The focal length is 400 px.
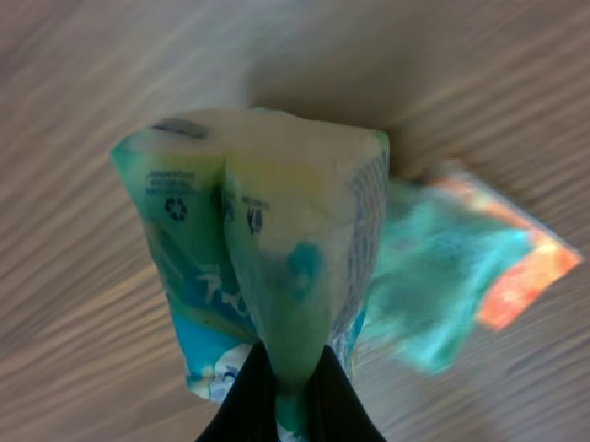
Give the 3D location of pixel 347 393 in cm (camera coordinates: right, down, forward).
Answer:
(0.9, 3.0, 6.8)

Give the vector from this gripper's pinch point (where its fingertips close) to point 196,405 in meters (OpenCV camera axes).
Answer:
(-0.061, 0.079, 0.150)

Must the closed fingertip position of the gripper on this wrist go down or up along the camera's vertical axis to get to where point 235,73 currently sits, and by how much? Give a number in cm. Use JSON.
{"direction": "up", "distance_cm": 10.0}

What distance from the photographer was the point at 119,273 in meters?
0.212

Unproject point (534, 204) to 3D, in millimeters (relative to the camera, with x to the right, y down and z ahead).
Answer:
(120, -8, 198)

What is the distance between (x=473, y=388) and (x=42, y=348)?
25.6cm

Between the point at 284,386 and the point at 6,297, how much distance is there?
20.8 centimetres

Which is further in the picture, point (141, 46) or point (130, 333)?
point (130, 333)

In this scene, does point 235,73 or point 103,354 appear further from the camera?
point 103,354

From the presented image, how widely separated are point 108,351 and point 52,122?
13.0cm

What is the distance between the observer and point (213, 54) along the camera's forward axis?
17.3cm

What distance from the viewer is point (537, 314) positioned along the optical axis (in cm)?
22.1

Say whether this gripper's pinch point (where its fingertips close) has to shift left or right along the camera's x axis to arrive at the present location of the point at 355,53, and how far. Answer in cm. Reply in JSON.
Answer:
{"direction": "right", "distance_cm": 2.6}

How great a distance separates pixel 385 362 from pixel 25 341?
0.680 ft

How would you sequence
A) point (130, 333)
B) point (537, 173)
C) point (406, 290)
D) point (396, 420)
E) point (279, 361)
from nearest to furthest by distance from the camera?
point (279, 361)
point (406, 290)
point (537, 173)
point (130, 333)
point (396, 420)

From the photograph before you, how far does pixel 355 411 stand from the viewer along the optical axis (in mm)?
62

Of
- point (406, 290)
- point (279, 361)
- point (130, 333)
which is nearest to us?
point (279, 361)

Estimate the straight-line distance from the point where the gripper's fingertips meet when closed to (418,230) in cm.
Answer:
9.0

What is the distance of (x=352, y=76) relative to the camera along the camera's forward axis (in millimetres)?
177

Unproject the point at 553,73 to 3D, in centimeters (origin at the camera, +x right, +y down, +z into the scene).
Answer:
(11.6, -6.7, 17.6)

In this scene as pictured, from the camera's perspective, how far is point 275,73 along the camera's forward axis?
17.6 cm

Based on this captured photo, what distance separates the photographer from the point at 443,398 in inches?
9.57

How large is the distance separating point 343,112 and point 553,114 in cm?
9.8

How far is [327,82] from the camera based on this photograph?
0.583 ft

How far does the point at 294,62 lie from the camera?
174 mm

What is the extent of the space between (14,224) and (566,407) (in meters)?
0.336

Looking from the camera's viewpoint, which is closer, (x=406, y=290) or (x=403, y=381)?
(x=406, y=290)
